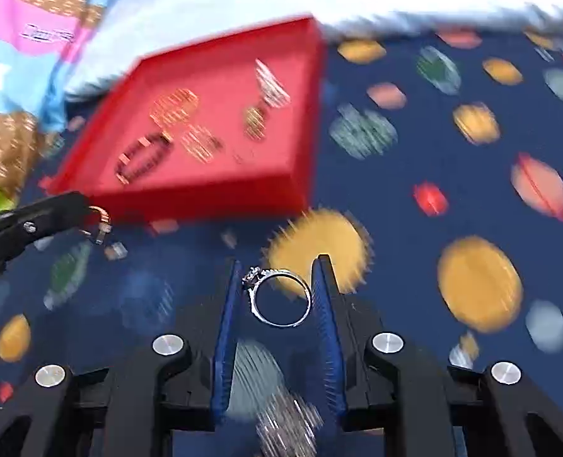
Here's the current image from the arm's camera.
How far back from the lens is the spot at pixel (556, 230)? Approx. 21.5 centimetres
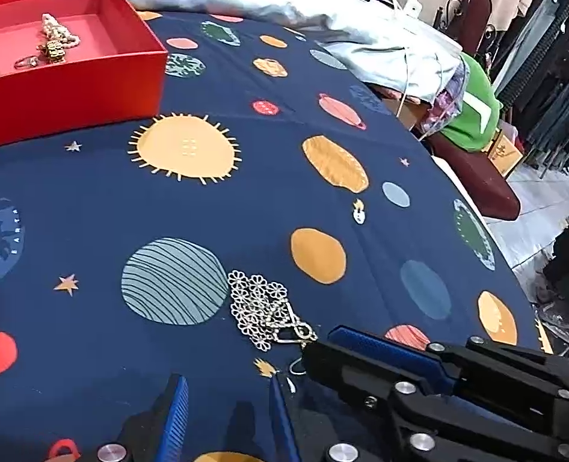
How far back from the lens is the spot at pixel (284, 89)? Approx. 32.1 centimetres
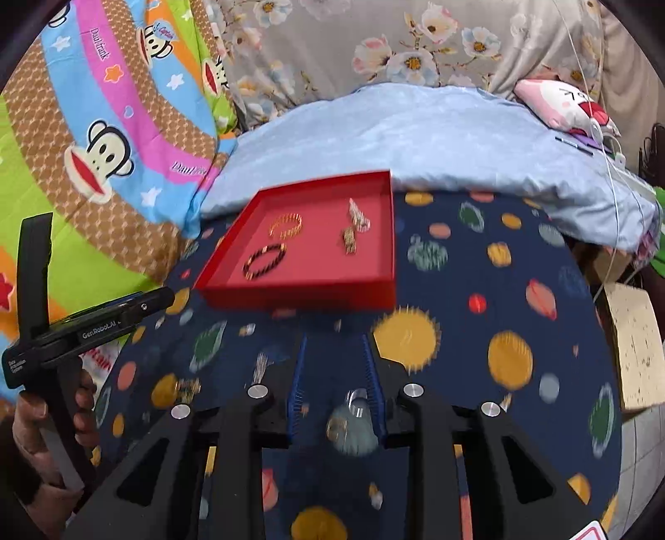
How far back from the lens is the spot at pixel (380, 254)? Approx. 32.2 centimetres
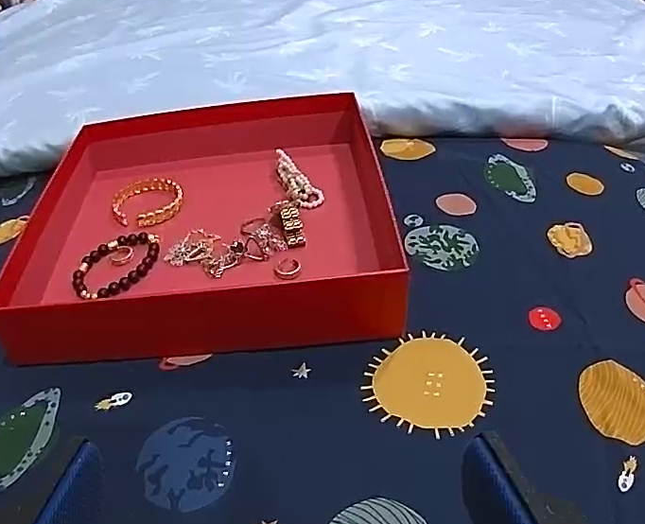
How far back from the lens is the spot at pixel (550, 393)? Approx. 29.6 centimetres
